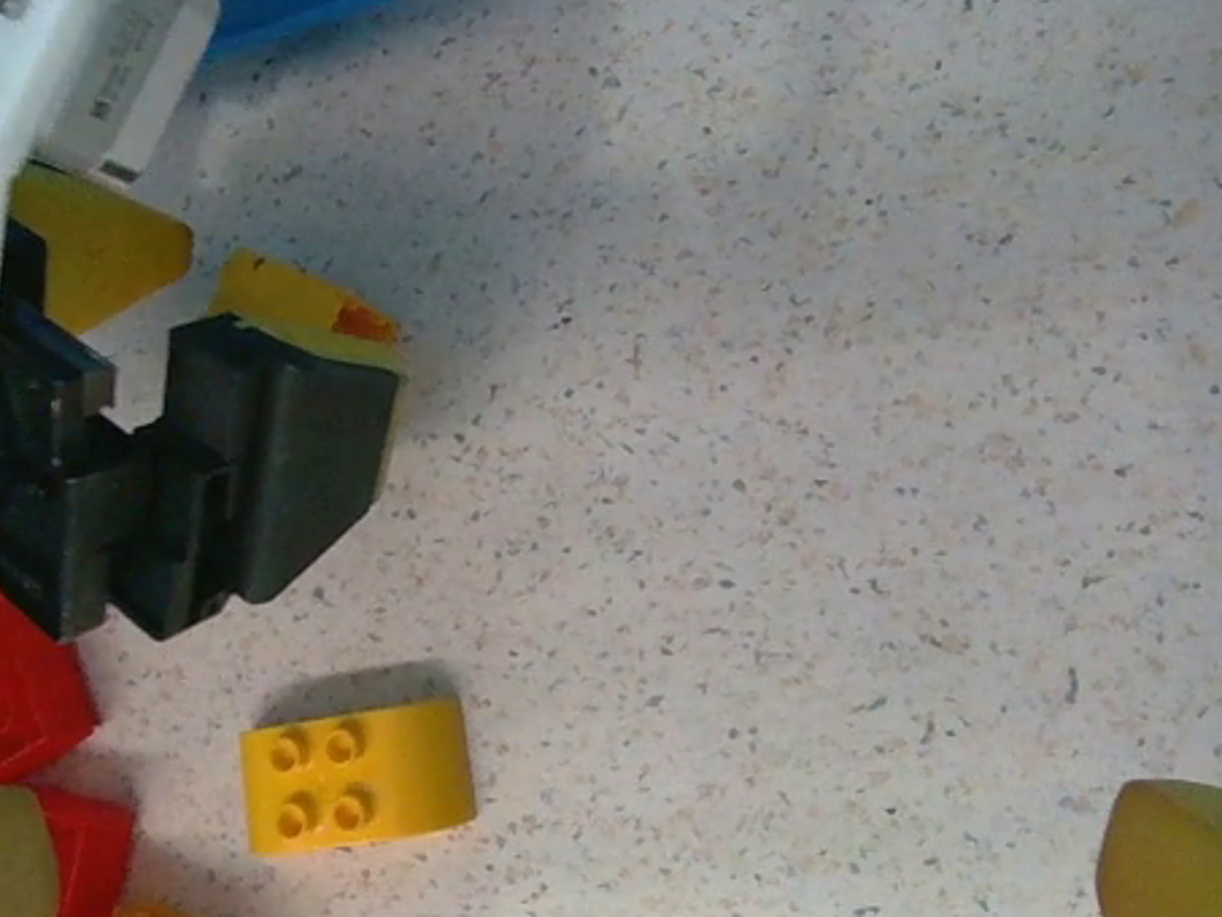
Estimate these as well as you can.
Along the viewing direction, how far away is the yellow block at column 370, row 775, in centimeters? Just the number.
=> 26.2
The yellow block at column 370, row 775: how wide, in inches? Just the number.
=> 1.2
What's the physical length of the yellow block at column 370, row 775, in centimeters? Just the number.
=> 5.9
